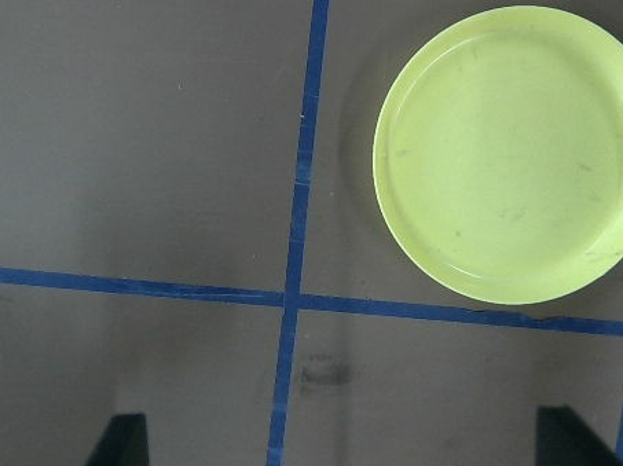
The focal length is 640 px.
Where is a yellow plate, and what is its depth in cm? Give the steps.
Location: (520, 160)
Edges: (519, 7), (519, 303)
Size in pixels = 303 - 7 = 296 px
Physical size ≈ 18.4 cm
Depth = focal length · physical size / size in pixels = 640 · 18.4 / 296 = 39.8 cm
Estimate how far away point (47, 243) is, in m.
0.404
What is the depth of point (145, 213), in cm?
40.4
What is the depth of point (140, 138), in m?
0.399
